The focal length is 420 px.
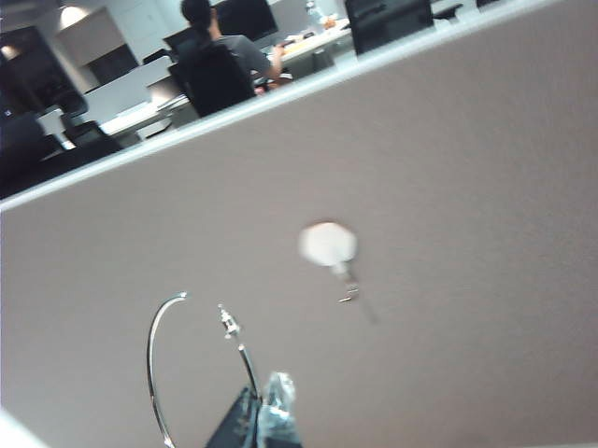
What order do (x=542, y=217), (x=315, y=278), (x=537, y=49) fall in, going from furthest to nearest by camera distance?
(x=315, y=278), (x=542, y=217), (x=537, y=49)

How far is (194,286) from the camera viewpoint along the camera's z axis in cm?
29.8

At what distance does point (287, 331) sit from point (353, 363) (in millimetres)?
55

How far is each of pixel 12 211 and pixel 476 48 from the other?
0.981ft

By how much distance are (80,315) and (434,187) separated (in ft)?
0.93

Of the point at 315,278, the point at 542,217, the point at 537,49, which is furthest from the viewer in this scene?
the point at 315,278

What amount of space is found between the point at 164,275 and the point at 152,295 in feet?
0.08

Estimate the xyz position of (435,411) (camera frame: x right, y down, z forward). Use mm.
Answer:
(101, 145, 329)

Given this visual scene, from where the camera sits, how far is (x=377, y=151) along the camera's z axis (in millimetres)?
223

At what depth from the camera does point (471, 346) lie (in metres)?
0.28

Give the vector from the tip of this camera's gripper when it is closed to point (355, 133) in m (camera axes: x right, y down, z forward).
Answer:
(0.035, -0.083, 0.123)

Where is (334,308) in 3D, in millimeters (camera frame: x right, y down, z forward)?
(20, 58, 287)

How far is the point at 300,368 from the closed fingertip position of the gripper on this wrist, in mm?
244

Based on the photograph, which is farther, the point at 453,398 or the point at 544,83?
the point at 453,398

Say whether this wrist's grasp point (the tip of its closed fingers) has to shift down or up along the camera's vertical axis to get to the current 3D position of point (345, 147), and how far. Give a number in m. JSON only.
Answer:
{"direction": "up", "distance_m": 0.077}

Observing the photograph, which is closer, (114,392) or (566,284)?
(566,284)

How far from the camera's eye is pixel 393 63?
0.662 ft

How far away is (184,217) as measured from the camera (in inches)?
10.51

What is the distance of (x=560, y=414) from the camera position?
12.14 inches

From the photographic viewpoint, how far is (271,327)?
0.31 m

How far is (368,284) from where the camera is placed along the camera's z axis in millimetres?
271

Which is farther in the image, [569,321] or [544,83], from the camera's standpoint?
[569,321]

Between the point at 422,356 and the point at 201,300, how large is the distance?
16.1cm

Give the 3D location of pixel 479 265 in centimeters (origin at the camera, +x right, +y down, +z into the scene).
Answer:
(10.2, 2.5, 24.9)

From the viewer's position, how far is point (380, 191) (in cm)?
23.4

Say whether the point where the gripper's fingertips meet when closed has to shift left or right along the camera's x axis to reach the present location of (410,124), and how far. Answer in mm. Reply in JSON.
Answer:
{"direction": "right", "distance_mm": 62}

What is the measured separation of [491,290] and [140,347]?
0.882ft
